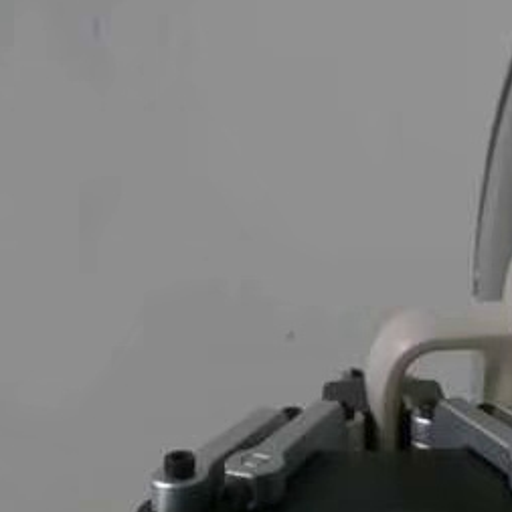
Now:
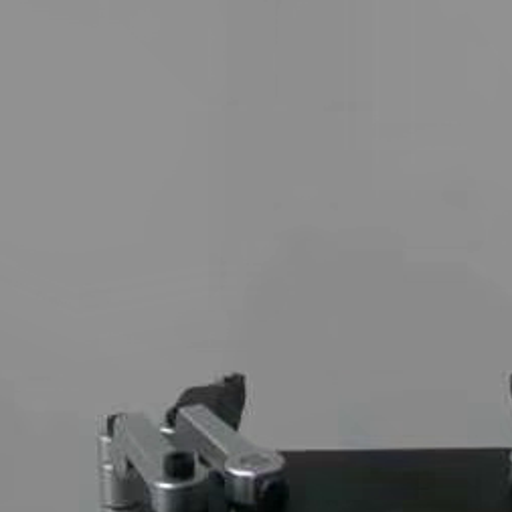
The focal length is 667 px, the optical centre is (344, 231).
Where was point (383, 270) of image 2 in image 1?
[313, 336]
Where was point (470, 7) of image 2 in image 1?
[366, 20]
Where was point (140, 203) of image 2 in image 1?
[24, 302]
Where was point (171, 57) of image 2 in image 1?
[26, 131]
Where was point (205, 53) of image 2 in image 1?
[65, 121]
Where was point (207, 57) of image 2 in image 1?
[68, 125]
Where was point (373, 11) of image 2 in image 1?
[253, 42]
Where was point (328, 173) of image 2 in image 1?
[232, 237]
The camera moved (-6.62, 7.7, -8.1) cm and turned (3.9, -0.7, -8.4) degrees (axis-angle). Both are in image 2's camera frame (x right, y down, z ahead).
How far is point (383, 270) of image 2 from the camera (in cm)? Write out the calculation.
In image 1: (313, 336)
Lens distortion: small
Without the rotation = (313, 336) rotated by (-3.9, 0.7, 8.4) degrees = (302, 378)
Disparity in y = 378 - 270 = 108 px
Pixels from centre = 378 - 231 = 147 px
Depth = (focal length * move down - pixels from centre * move ahead) / disparity = (667 * 7.7 - 147 * (-8.1)) / 108 = (5135.9 - (-1190.7)) / 108 = 6326.6 / 108 = 58.6 cm
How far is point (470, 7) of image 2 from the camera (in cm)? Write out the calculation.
In image 1: (366, 20)
Lens distortion: small
Without the rotation = (366, 20) rotated by (-3.9, 0.7, 8.4) degrees = (400, 75)
Disparity in x = 400 - 470 = -70 px
Pixels from centre = 400 - 344 = 56 px
Depth = (focal length * move right - pixels from centre * move ahead) / disparity = (667 * (-6.62) - 56 * (-8.1)) / (-70) = (-4415.54 - (-453.6)) / (-70) = -3961.94 / (-70) = 56.6 cm
